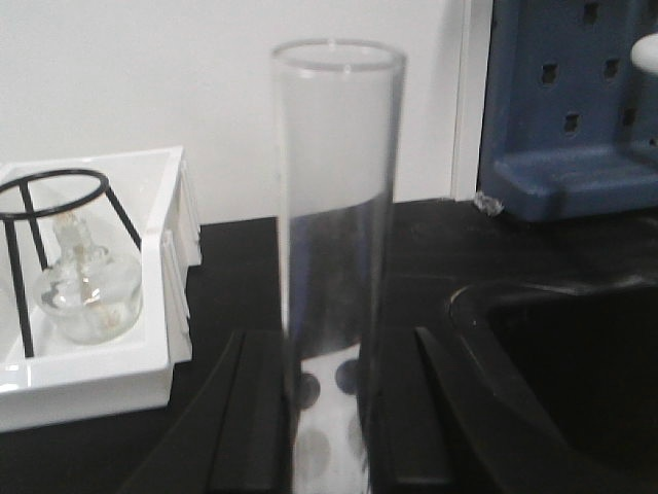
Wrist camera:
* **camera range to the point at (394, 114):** 3.3 in
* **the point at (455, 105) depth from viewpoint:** 21.8 in
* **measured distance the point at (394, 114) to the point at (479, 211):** 19.8 in
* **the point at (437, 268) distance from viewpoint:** 18.5 in
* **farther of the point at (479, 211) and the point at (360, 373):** the point at (479, 211)
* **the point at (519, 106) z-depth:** 21.0 in
